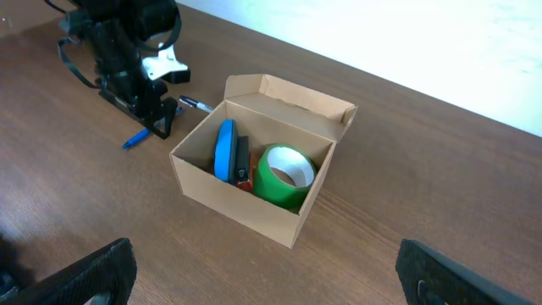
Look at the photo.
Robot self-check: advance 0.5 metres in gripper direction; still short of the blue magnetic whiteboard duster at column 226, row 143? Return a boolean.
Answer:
false
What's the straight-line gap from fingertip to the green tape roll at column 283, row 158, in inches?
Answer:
Around 13.6 inches, I'd say.
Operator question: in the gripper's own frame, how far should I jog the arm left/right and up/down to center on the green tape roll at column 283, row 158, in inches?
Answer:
To line the gripper up with the green tape roll at column 283, row 158 in its own frame, it should move 0.8 inches to the right and 4.7 inches down.
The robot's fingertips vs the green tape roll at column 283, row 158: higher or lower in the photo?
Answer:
In the photo, the robot's fingertips appear lower than the green tape roll at column 283, row 158.
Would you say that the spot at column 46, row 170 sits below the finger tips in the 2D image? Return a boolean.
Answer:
False.
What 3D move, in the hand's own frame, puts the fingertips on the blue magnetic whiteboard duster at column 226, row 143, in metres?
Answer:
In the end effector's frame, the offset from the fingertips to the blue magnetic whiteboard duster at column 226, row 143 is 0.065 metres to the left, 0.089 metres down and 0.308 metres forward.
